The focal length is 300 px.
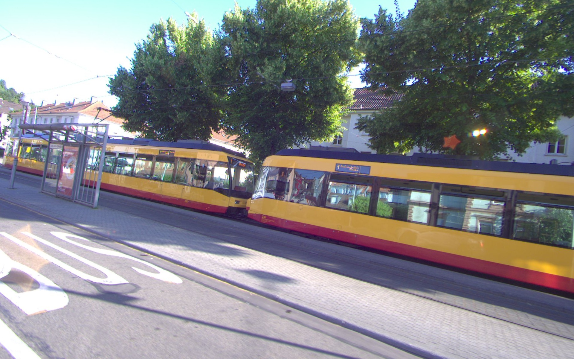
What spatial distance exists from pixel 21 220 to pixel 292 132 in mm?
13383

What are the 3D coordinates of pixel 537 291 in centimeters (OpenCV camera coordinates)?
(619, 248, 733)

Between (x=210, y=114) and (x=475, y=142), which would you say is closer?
(x=475, y=142)

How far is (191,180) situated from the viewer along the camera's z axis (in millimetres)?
14395

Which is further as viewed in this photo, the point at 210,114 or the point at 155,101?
the point at 210,114

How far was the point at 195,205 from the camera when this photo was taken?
1382cm

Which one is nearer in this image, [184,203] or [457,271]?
[457,271]

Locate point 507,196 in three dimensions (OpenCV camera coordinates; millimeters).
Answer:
(5963, 243, 8041)

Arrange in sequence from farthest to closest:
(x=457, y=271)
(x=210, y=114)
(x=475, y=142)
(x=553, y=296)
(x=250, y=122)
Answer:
(x=210, y=114)
(x=250, y=122)
(x=475, y=142)
(x=457, y=271)
(x=553, y=296)

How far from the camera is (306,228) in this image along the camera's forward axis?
10.7 meters

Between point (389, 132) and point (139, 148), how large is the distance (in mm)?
13547

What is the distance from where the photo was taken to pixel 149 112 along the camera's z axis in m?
23.8

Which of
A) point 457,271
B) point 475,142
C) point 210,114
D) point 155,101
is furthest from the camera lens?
point 210,114

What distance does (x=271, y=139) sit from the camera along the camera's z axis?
724 inches

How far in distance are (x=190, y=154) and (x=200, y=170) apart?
106 centimetres

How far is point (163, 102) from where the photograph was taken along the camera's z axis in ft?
73.5

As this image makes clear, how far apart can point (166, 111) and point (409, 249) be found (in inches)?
849

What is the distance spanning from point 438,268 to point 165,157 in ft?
43.4

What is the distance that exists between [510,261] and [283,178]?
294 inches

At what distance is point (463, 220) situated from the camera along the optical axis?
8328mm

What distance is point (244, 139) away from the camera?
1864cm

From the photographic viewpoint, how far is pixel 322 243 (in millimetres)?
10138

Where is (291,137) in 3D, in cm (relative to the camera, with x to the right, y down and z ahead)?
(21, -300, 1850)
